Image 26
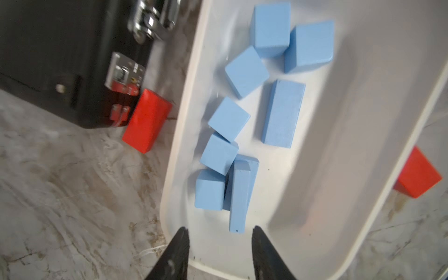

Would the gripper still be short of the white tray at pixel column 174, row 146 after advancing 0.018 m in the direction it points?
Yep.

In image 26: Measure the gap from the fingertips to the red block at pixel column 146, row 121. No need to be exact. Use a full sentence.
The red block at pixel column 146, row 121 lies roughly 0.13 m from the fingertips.

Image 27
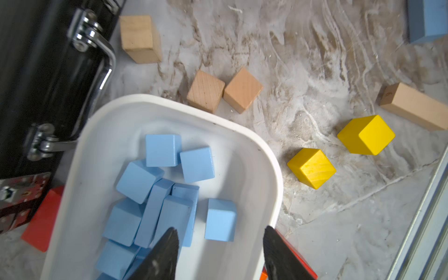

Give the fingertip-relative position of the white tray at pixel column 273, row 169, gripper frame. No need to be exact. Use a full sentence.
Your fingertips get to the white tray at pixel column 273, row 169 if you move the hand 0.04 m right, 0.01 m up and 0.04 m forward.

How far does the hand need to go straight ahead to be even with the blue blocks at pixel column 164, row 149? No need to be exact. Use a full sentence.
In the gripper's forward direction, the gap from the tips to the blue blocks at pixel column 164, row 149 measures 0.07 m.

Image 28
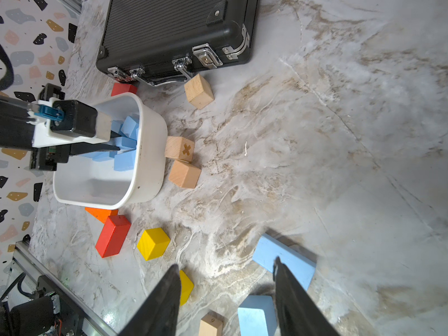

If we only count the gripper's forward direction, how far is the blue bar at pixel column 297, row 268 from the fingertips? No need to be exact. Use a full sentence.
Counting only the direction the gripper points, the blue bar at pixel column 297, row 268 is ahead of the jaw tips by 0.06 m.

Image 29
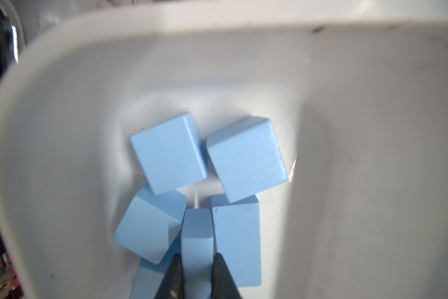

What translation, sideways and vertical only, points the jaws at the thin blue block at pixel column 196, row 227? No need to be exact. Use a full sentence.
The planar move that aligns the end effector with the thin blue block at pixel column 196, row 227 is 0.00 m left and 0.02 m up.

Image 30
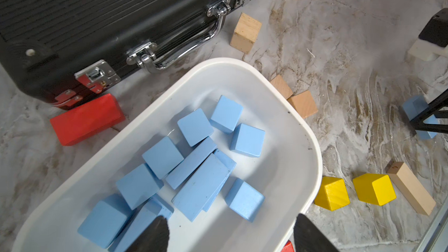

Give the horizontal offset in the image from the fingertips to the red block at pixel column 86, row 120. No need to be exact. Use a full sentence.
For the fingers to line up with the red block at pixel column 86, row 120, the hand should shift 0.15 m left.

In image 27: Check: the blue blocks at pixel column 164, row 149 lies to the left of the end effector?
Yep.

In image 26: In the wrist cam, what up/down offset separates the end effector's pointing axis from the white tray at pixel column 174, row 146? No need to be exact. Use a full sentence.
In tool coordinates, the vertical delta from the gripper's pointing axis to the white tray at pixel column 174, row 146 is 0.03 m up.

